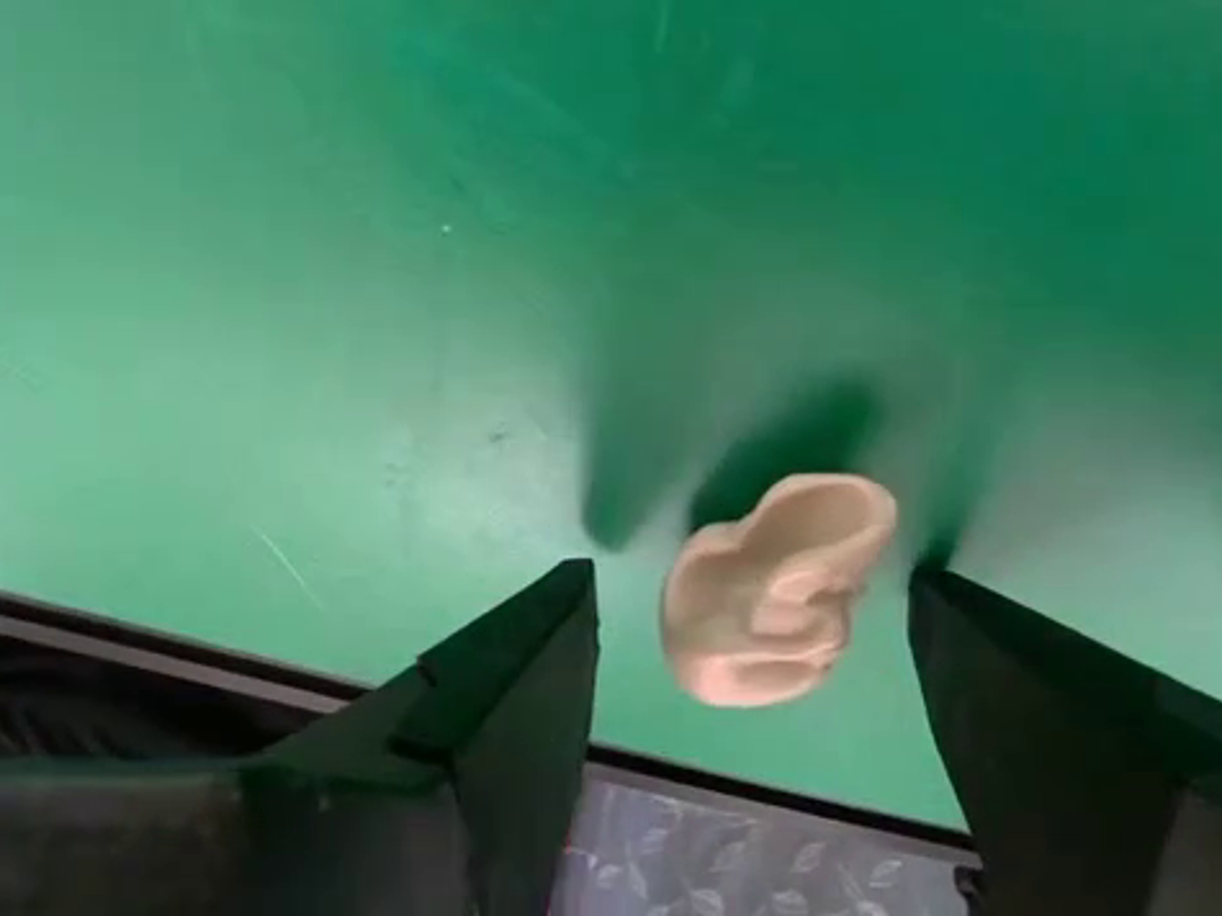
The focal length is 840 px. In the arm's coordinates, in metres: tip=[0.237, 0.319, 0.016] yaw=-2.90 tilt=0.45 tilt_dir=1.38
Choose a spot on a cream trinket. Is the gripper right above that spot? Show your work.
Cream trinket: pixel (778, 587)
Going straight down, the gripper lands at: (765, 598)
Offset right in the picture ≈ 0.002 m
Offset up in the picture ≈ 0.016 m
Picture right, in the arm's axes = (cos(yaw), sin(yaw)) = (cos(-2.90), sin(-2.90)) = (-0.971, -0.239)
Picture up, in the arm's axes = (-sin(yaw), cos(yaw)) = (0.239, -0.971)
Move = offset right * picture right + offset up * picture up = 0.002 * (-0.971, -0.239) + 0.016 * (0.239, -0.971) = (0.002, -0.016) m
Goal = tip + move = (0.237, 0.319) + (0.002, -0.016) = (0.239, 0.303) m
Length of the move = sqrt(0.002^2 + (-0.016)^2) = 0.016 m
Lined up (within 0.02 m)? 0.016 < 0.02, so yes
